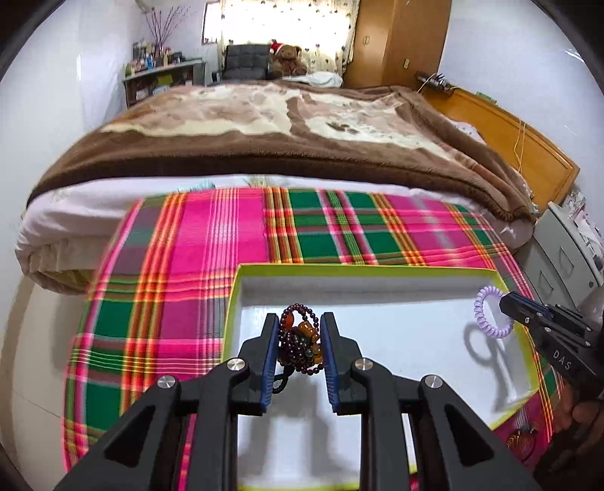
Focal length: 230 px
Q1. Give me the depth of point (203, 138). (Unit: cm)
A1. 48.6 cm

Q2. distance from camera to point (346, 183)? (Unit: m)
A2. 0.400 m

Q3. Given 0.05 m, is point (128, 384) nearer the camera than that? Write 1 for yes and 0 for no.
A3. 0

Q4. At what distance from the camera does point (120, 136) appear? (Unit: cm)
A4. 40.9 cm

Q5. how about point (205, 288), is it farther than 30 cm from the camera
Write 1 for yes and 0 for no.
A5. 0

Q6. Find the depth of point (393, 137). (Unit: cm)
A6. 75.6 cm

